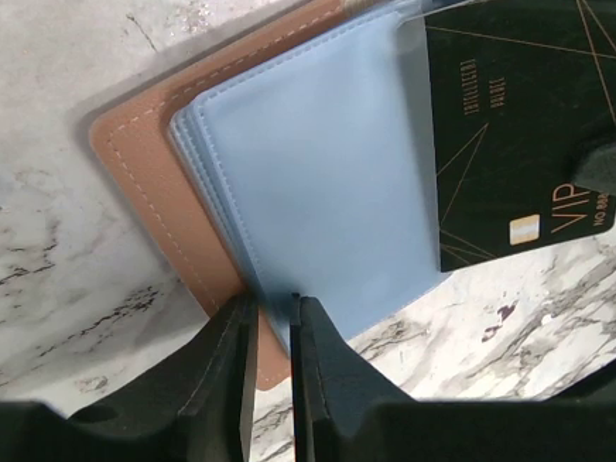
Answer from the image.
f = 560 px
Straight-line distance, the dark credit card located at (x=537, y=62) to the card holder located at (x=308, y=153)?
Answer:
0.056m
